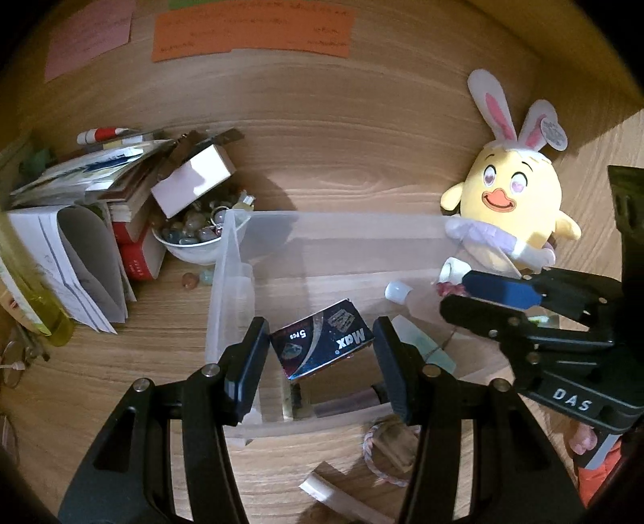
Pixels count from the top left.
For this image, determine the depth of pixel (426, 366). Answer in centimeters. That's 7.7 cm.
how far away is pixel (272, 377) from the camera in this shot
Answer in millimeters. It's about 171 mm away.
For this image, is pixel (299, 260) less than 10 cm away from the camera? Nope
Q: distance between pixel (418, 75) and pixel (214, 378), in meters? The distance is about 0.337 m.
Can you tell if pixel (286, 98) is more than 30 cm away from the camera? Nope
